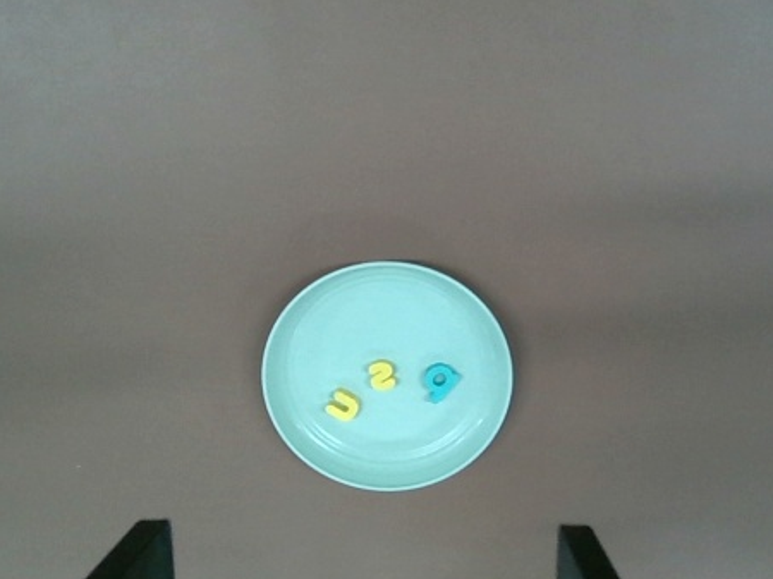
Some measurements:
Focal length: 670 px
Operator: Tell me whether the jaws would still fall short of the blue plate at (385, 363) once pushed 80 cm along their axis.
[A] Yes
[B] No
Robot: B
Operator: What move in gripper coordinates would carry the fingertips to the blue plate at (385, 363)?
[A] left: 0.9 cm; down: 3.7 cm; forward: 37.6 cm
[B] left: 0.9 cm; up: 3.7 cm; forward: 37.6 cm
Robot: A
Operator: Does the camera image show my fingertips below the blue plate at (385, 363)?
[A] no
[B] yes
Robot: B
